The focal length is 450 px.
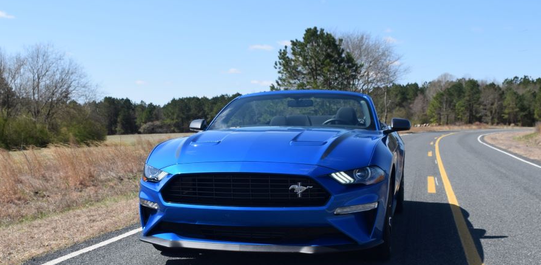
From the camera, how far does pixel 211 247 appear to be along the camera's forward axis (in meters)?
3.34

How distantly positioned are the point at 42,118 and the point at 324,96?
38.4 metres

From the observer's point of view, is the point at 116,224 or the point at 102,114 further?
the point at 102,114

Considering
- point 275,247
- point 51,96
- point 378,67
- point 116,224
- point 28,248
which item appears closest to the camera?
point 275,247

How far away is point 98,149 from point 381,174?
11073mm

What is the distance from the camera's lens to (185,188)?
349cm

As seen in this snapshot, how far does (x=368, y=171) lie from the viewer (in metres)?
3.49

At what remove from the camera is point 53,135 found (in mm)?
33052

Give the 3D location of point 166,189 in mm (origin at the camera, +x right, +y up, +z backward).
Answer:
(-811, -444, -3542)

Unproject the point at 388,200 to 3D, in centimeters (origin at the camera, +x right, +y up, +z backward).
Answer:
(103, -59, -385)

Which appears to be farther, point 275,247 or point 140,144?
point 140,144

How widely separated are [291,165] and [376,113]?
7.38ft

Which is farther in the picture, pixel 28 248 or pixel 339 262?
pixel 28 248

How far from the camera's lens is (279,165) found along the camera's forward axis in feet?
10.9

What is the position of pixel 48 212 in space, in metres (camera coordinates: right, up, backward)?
(-3.44, -1.24, -7.13)

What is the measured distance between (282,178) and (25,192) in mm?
7199

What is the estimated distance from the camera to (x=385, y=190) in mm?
3691

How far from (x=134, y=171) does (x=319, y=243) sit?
371 inches

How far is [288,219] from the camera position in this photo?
321 centimetres

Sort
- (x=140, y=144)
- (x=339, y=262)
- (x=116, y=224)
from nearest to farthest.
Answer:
(x=339, y=262) → (x=116, y=224) → (x=140, y=144)

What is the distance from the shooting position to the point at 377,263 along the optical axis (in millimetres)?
3807

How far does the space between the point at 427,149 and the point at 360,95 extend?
16.4 m

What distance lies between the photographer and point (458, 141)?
30222 mm
